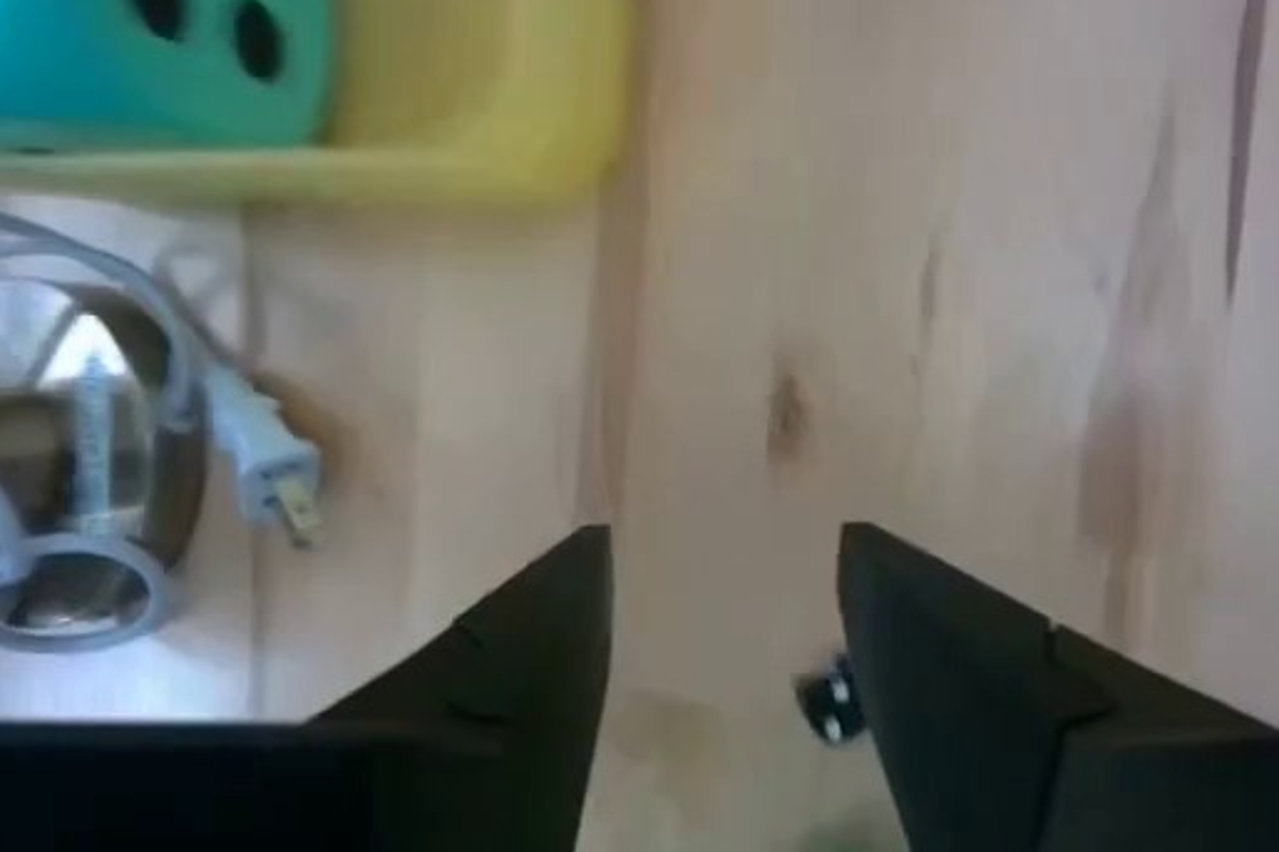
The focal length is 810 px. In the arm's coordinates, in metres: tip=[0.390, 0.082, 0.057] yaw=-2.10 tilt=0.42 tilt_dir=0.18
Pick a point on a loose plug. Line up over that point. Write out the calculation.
Loose plug: pixel (271, 470)
Where the gripper would land: (793, 493)
Offset right in the picture ≈ -0.122 m
Offset up in the picture ≈ 0.003 m
Picture right, in the arm's axes = (cos(yaw), sin(yaw)) = (cos(-2.10), sin(-2.10)) = (-0.505, -0.863)
Picture up, in the arm's axes = (-sin(yaw), cos(yaw)) = (0.863, -0.505)
Move = offset right · picture right + offset up · picture up = -0.122 · (-0.505, -0.863) + 0.003 · (0.863, -0.505) = (0.064, 0.104) m
Target = tip + move = (0.390, 0.082) + (0.064, 0.104) = (0.454, 0.186) m
Distance to move = √(0.064² + 0.104²) = 0.122 m
Already lined up (within 0.02 m)? 0.122 ≥ 0.02, so no
